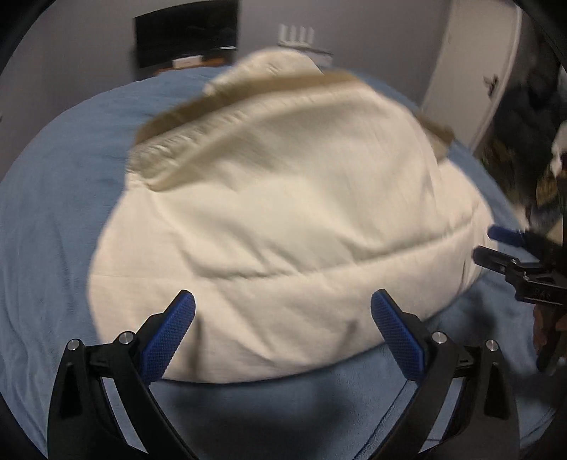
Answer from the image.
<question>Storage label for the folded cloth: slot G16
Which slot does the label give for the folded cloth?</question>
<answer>Slot G16</answer>
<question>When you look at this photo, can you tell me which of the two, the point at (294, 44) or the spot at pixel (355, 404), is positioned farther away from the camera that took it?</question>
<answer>The point at (294, 44), I'd say.</answer>
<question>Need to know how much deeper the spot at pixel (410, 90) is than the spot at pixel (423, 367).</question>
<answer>165.2 cm, approximately.</answer>
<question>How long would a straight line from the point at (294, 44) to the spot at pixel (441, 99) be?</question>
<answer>Approximately 170.9 cm.</answer>
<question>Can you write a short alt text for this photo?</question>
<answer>A crumpled cream-white cloth lies on a blue-grey surface in front of a robot's gripper fingers.</answer>
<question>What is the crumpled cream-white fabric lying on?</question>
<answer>The fabric is lying on a blue-grey surface.</answer>
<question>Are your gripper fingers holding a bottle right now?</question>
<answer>No, there is no bottle in my gripper fingers.</answer>
